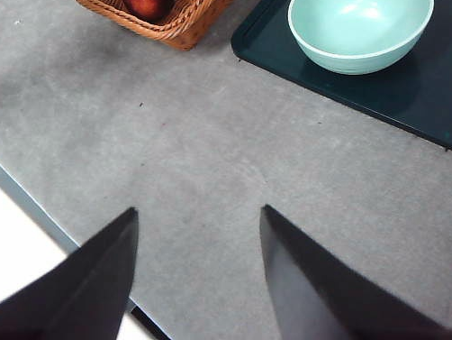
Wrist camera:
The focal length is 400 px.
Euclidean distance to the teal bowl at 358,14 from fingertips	36 cm
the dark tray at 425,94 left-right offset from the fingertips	right 20 cm
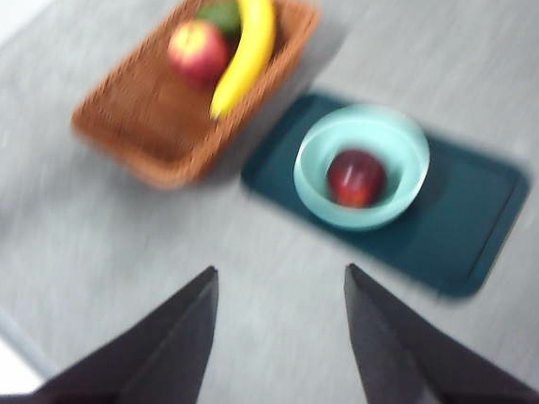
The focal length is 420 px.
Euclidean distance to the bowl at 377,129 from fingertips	32 cm
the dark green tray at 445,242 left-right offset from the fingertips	right 16 cm
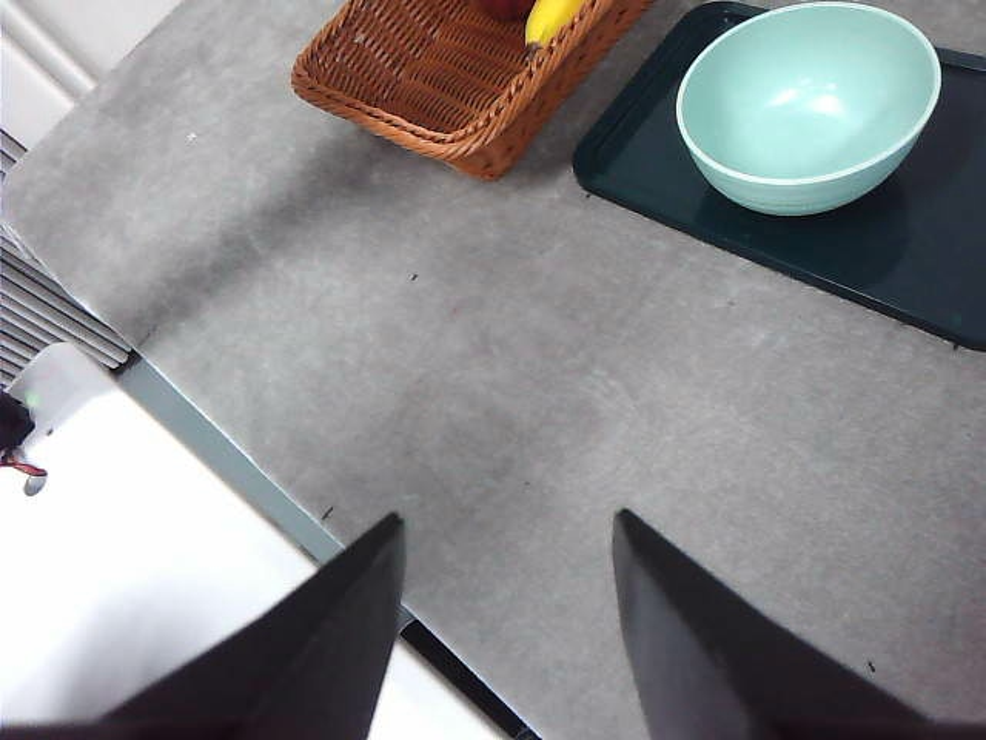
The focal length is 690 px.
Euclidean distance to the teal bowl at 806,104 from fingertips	36 cm
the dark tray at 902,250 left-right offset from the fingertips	right 20 cm
